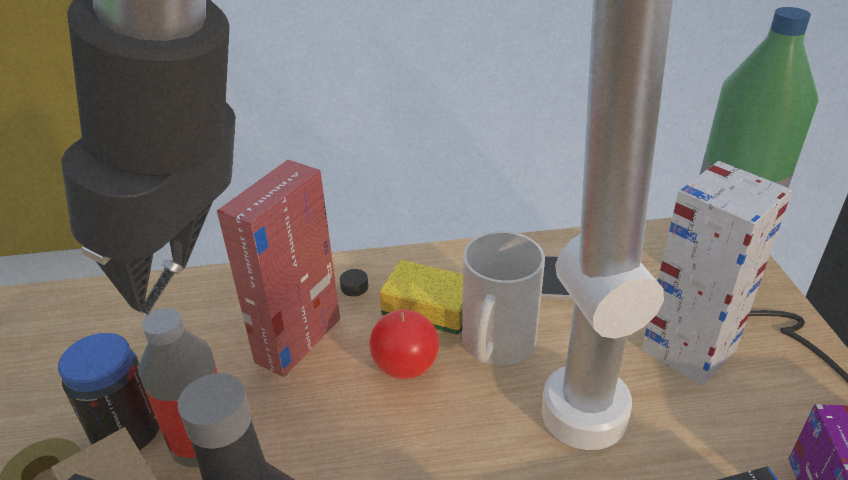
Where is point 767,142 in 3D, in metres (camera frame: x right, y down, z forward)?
(0.330, -0.094, 0.687)

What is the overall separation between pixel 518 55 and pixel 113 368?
2.45 m

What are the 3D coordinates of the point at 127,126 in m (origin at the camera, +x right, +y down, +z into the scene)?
(-0.135, -0.052, 0.325)

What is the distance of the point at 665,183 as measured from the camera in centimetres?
208.4

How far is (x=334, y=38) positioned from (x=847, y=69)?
1.99 m

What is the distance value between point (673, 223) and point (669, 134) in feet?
5.86

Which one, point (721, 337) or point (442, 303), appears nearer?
point (721, 337)

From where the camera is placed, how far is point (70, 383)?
23.50 inches

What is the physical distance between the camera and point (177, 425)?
61.2 cm

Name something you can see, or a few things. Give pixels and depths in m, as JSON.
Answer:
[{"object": "cap", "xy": [354, 282], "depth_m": 0.822}]

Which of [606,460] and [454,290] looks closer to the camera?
[606,460]

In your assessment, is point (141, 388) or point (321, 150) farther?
point (321, 150)

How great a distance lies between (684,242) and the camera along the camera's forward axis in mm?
645

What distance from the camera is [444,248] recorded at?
89.1 centimetres

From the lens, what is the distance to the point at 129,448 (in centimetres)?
57.4

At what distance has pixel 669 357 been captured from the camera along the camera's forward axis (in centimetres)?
72.3

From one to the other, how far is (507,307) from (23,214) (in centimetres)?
157.9

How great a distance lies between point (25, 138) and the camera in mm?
1693
